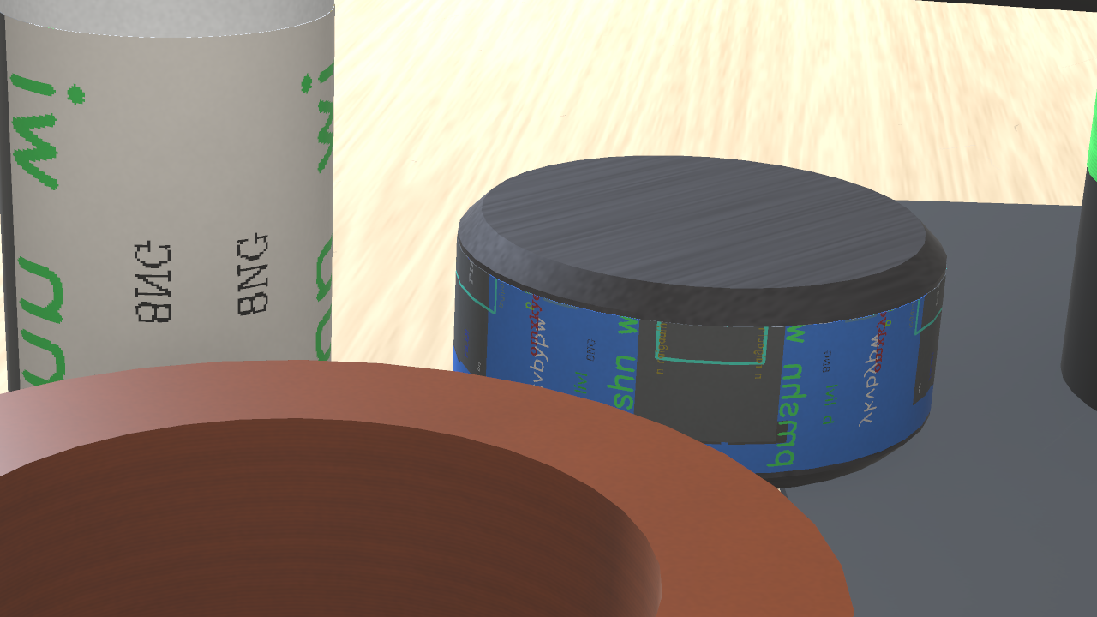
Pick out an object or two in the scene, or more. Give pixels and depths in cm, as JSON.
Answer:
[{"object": "can", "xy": [710, 304], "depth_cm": 33.6}]

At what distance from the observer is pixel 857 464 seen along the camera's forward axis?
1.155ft

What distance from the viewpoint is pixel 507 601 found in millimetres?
252

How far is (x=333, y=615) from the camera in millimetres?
261

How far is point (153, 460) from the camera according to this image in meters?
0.25

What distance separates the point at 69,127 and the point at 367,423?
0.06 m

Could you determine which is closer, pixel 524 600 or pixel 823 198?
pixel 524 600

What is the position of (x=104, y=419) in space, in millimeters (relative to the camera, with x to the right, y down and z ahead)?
(-52, 13, 249)

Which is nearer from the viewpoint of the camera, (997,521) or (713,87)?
(997,521)

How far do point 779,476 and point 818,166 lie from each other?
0.695ft

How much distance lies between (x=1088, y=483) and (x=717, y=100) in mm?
266

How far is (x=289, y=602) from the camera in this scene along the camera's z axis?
0.854ft

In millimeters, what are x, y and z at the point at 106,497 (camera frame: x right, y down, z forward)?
(-51, 22, 246)

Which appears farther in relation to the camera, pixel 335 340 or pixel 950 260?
pixel 950 260

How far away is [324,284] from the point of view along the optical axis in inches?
11.66

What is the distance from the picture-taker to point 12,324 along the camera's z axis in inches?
11.45

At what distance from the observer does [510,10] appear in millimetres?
709

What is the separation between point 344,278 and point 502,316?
102 millimetres
